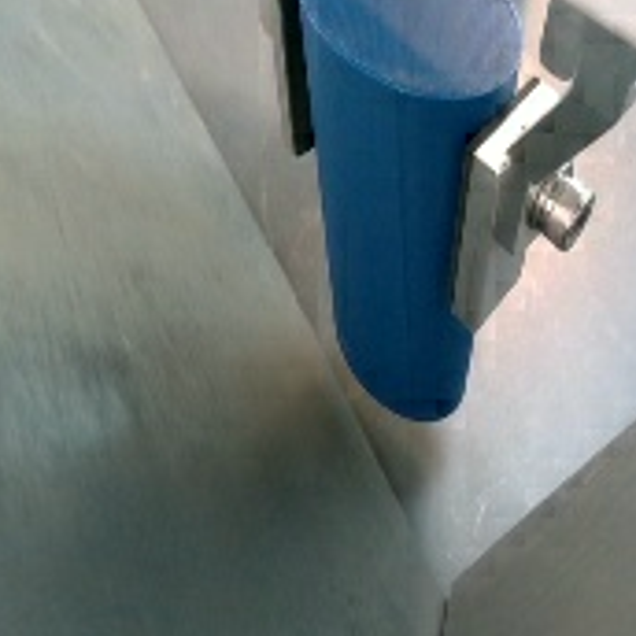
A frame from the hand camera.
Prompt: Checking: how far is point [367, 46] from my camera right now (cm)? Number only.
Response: 11.0

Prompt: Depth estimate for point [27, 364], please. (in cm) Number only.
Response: 13.7

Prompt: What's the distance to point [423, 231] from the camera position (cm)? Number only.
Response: 12.6

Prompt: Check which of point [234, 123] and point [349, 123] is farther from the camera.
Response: point [234, 123]

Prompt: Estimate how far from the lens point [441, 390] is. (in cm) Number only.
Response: 16.9

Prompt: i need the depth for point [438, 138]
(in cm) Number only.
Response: 11.0

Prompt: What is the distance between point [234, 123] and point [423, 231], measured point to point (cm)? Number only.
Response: 19.3

